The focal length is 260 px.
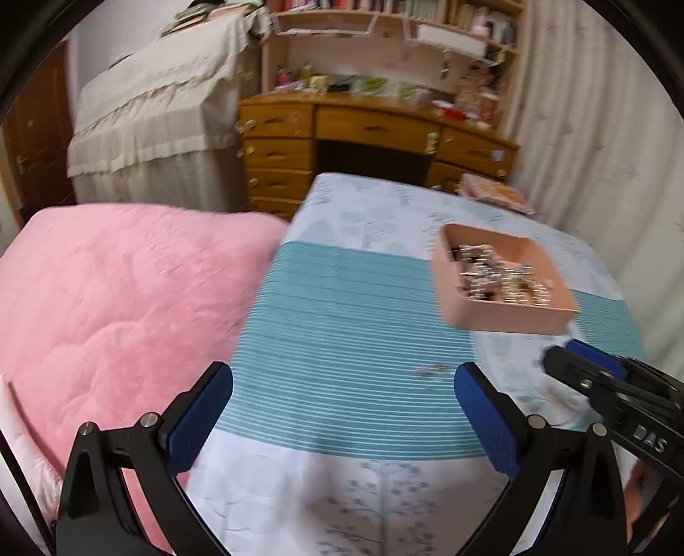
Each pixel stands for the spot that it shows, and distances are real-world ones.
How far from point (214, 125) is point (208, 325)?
0.998m

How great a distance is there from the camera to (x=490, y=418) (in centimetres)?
7.3

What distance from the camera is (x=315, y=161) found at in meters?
1.054

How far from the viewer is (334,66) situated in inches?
42.01

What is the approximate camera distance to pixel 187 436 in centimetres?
6.5

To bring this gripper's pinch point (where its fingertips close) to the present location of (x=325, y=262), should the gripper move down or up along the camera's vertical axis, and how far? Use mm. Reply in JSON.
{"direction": "up", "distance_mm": 67}

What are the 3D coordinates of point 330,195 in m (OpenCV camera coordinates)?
(-0.016, -0.154, 0.409)

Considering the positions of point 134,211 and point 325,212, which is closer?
point 325,212

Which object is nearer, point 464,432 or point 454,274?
point 464,432

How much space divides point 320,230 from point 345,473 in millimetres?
284

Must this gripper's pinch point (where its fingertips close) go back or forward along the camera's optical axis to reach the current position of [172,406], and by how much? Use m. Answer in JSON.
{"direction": "back", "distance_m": 0.061}

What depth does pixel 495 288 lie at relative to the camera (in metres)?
0.263

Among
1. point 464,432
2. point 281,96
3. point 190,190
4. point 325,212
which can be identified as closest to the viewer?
point 464,432

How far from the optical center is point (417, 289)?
284 millimetres

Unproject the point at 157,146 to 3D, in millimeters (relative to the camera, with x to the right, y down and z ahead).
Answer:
(-895, -700, 905)

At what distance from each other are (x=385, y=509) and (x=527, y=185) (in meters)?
1.122

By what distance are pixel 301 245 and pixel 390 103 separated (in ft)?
3.235

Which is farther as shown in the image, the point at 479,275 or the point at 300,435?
the point at 479,275

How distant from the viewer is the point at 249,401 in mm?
191

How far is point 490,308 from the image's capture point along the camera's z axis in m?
0.222

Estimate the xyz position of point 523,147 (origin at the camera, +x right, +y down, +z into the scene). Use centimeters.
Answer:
(76.6, -59.8, 78.2)

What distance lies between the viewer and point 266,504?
0.450 feet

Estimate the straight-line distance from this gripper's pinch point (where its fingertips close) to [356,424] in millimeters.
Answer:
90

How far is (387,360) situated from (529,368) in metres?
0.161

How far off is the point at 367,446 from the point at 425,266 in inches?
8.55

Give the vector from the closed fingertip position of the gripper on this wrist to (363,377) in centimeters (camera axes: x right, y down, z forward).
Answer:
(1.9, 3.9, 8.3)

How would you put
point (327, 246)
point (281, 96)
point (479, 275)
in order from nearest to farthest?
point (479, 275), point (327, 246), point (281, 96)
